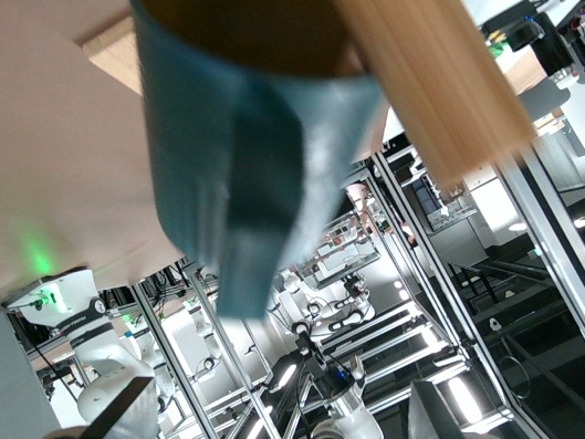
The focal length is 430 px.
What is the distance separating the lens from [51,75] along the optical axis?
17.52 inches

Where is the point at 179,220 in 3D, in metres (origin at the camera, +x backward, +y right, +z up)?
(-0.147, -0.038, -0.001)

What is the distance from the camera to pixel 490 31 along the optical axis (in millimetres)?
1013

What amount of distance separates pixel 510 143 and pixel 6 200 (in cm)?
71.3

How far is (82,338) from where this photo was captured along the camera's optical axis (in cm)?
111.6

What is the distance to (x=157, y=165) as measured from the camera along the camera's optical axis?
13.9cm

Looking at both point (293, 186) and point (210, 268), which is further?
point (210, 268)

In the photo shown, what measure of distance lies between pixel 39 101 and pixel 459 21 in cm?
49.4

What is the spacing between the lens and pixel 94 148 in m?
0.622

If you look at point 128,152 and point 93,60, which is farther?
point 128,152

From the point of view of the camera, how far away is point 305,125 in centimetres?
11.3

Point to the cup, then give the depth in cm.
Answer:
(254,127), 11.3 cm

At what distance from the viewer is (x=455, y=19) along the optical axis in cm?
9.0

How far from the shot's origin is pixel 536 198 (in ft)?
1.645

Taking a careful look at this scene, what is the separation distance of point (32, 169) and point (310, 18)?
59.6 centimetres

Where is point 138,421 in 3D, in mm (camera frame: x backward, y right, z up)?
(-133, -48, -64)

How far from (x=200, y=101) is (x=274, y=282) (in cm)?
7.5

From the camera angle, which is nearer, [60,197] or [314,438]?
[60,197]
